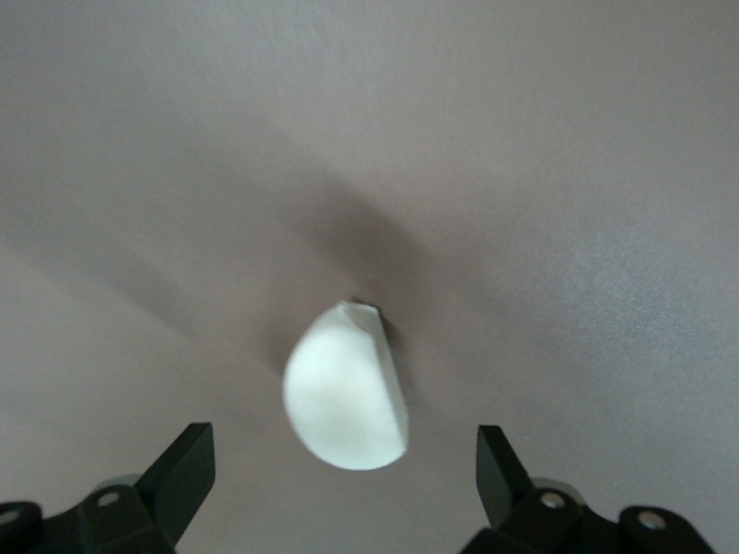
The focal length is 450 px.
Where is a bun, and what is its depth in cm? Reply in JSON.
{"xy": [346, 387], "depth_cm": 16.6}
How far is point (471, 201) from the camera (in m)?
0.174
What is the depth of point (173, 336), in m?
0.200
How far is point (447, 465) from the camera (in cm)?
21.3
